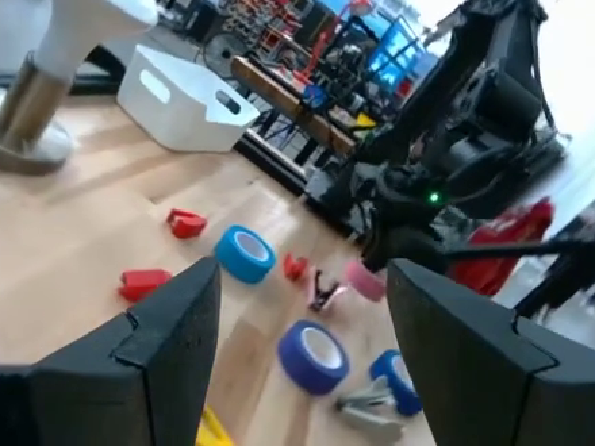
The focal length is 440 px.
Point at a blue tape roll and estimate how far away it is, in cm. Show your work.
Pixel: (313, 357)
Endpoints: (286, 332), (337, 383)
Span in the image = sqrt((337 - 286)**2 + (383 - 332)**2) = 72 px
Physical span ~ 6.0 cm
Distance from the camera = focal length * physical span / span in the image = 440 * 6.0 / 72 = 36.7 cm
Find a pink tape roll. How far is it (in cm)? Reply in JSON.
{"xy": [364, 281], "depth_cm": 53.6}
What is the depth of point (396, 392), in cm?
42.1
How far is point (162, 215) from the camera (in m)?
0.46
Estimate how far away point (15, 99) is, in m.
0.37
